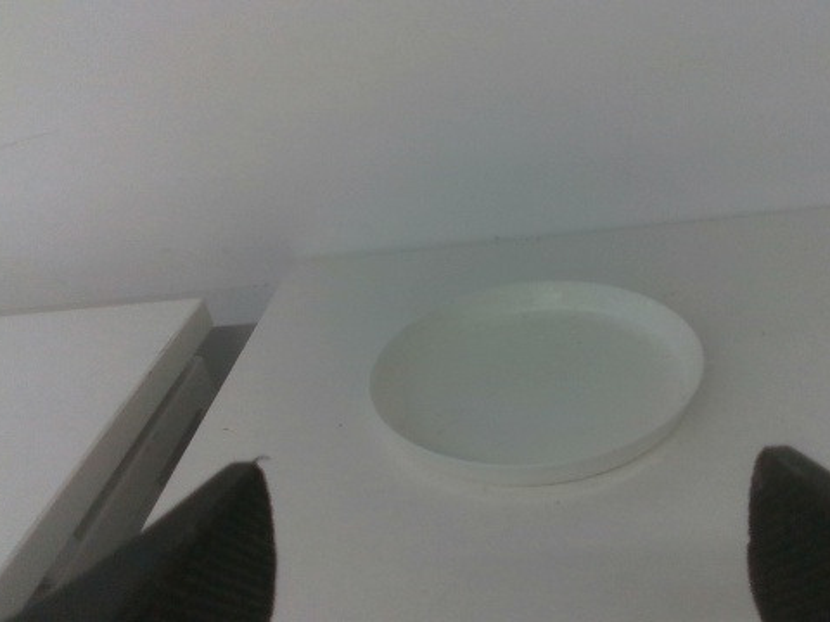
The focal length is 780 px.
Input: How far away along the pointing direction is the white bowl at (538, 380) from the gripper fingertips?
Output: 304 mm
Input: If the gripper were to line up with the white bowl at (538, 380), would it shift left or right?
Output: Right
